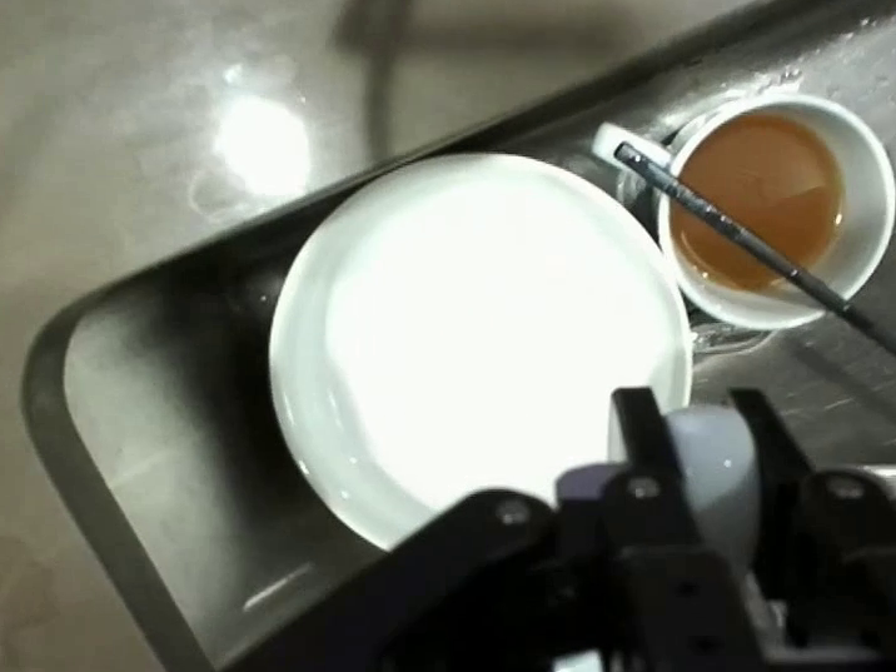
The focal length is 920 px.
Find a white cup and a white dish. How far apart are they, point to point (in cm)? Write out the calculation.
White cup: at (772, 307), depth ~ 36.6 cm
White dish: at (478, 304), depth ~ 35.5 cm
Difference across the image ~ 11.7 cm
Depth difference = 36.6 - 35.5 = 1.1 cm
Straight-line distance = sqrt(difference across the image**2 + depth difference**2) = sqrt(11.7**2 + 1.1**2) = 11.8 cm
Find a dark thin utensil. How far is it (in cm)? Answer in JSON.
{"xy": [628, 154], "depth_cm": 32.7}
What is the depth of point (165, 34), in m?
0.214
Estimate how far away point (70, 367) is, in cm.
26.2
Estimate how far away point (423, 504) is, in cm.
36.2
